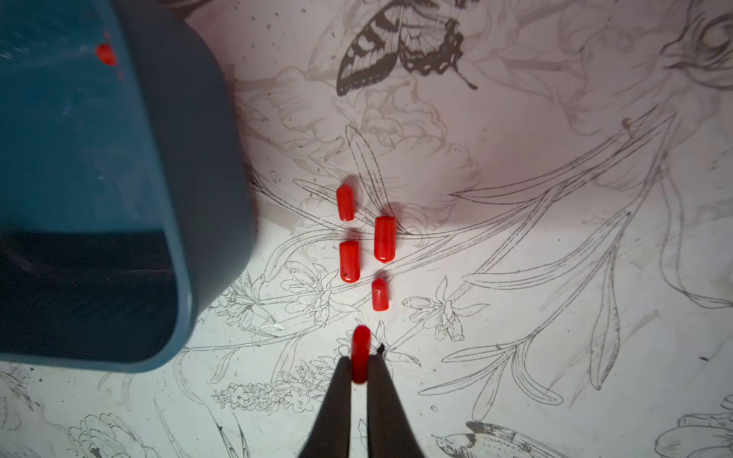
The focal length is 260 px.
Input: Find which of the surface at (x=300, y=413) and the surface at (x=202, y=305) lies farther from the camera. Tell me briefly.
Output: The surface at (x=300, y=413) is the more distant one.
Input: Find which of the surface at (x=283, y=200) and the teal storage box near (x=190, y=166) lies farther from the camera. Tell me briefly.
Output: The surface at (x=283, y=200) is the more distant one.
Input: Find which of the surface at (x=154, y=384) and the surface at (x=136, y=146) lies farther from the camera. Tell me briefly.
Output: The surface at (x=154, y=384) is the more distant one.
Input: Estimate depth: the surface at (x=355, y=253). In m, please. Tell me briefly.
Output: Its depth is about 0.143m.
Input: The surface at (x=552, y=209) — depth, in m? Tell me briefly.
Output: The surface at (x=552, y=209) sits about 0.126m away.
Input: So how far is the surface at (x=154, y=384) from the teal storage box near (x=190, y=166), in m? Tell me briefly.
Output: ~0.222m
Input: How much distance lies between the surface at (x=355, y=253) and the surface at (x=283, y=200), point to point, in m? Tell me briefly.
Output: Approximately 0.052m.
